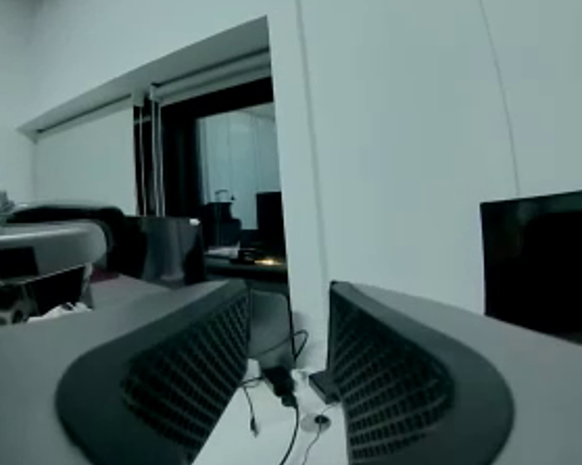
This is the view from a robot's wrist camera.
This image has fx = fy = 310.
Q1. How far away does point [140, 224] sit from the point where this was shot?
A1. It's about 802 mm away.

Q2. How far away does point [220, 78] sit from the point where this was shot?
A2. It's about 1080 mm away.

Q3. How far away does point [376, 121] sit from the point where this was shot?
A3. It's about 710 mm away.

